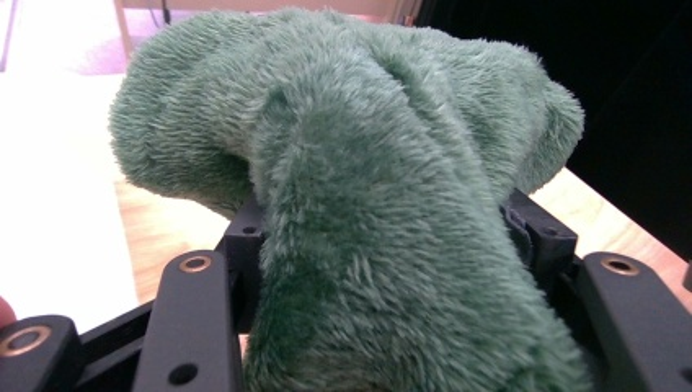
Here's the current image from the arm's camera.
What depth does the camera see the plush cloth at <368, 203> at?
Along the camera's viewing axis, the plush cloth at <368, 203> is 6.8 centimetres out.
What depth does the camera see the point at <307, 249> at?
Along the camera's viewing axis, the point at <307, 249> is 6.9 centimetres out.
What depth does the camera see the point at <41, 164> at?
Along the camera's viewing axis, the point at <41, 164> is 24.9 centimetres out.
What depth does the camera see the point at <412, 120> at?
Along the camera's viewing axis, the point at <412, 120> is 7.2 centimetres out.
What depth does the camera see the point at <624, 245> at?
Along the camera's viewing axis, the point at <624, 245> is 34.9 centimetres out.
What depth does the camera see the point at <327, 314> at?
Along the camera's viewing axis, the point at <327, 314> is 6.6 centimetres out.
